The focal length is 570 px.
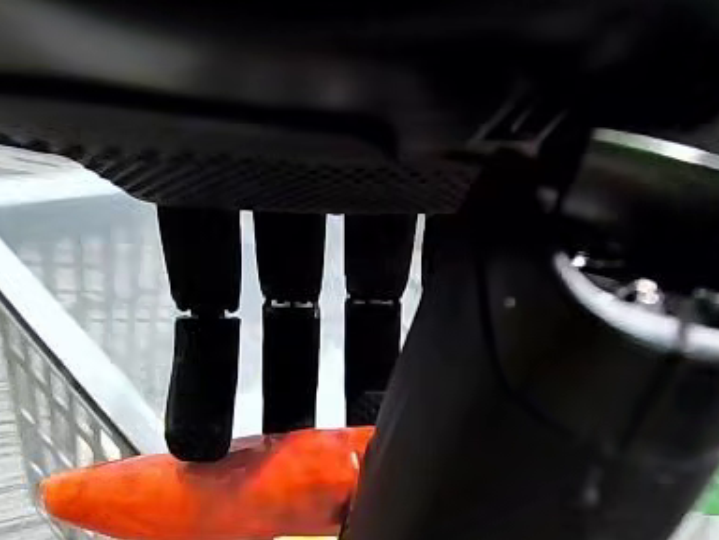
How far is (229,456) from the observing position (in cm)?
13.4

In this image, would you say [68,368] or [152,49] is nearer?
[152,49]

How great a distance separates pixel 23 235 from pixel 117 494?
5.85 inches

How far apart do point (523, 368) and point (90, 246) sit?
9.99 inches

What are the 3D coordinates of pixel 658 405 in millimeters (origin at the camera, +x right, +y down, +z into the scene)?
(26, 12, 48)

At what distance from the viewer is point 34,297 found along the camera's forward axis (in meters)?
0.189

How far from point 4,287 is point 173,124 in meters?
0.166

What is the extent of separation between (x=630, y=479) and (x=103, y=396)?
0.149 m

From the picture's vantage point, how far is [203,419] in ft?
0.436

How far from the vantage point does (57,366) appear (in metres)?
0.170

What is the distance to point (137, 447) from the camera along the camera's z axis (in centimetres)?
15.1

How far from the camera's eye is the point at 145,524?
0.128 metres

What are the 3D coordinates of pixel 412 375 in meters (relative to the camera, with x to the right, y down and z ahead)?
(0.006, 0.012, 0.063)

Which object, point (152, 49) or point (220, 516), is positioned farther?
point (220, 516)

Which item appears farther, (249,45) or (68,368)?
(68,368)

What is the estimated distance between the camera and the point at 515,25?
48mm

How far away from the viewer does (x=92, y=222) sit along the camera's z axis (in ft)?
0.851

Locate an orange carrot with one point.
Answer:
(199, 488)
